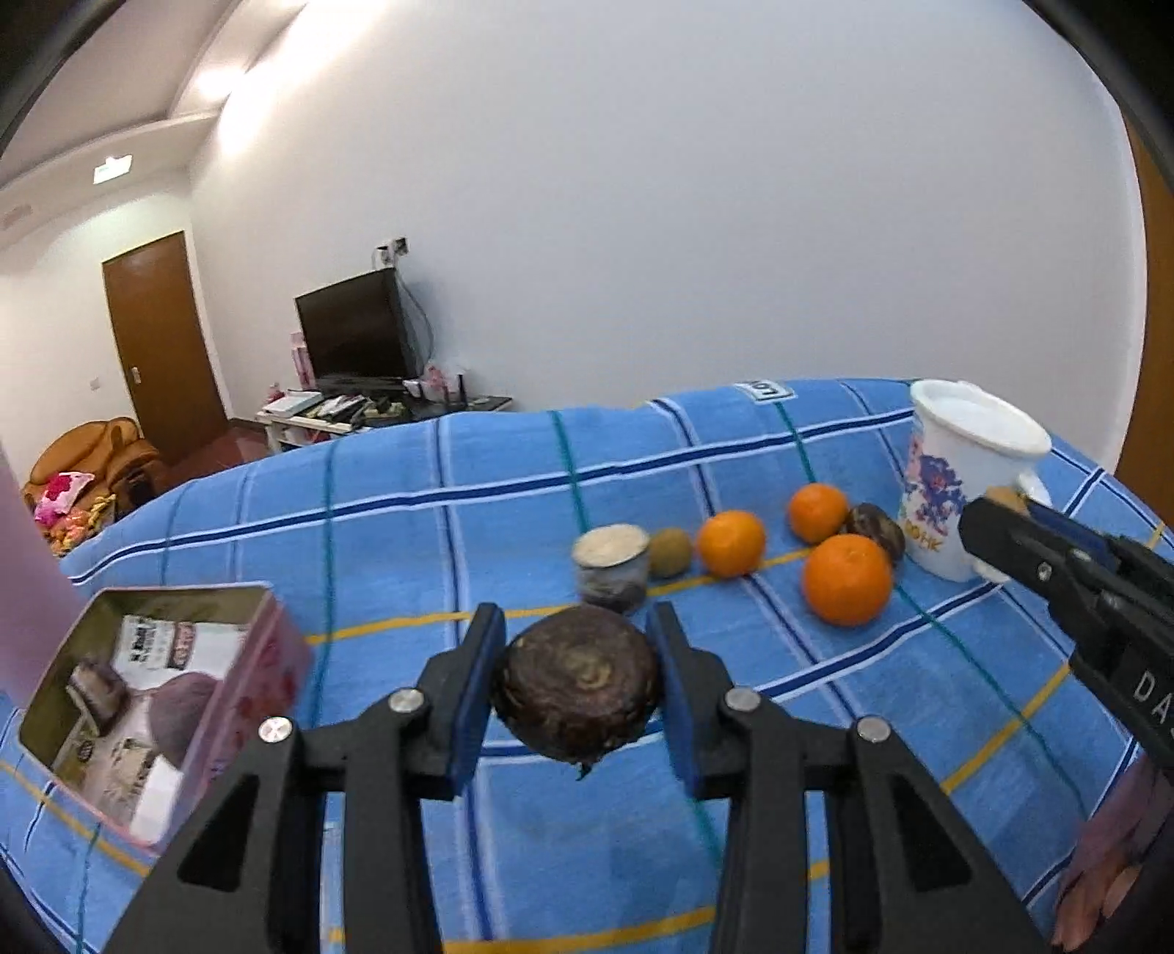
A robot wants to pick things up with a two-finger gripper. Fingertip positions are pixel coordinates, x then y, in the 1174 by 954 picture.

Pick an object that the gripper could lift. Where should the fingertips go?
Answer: [[781, 572], [902, 619]]

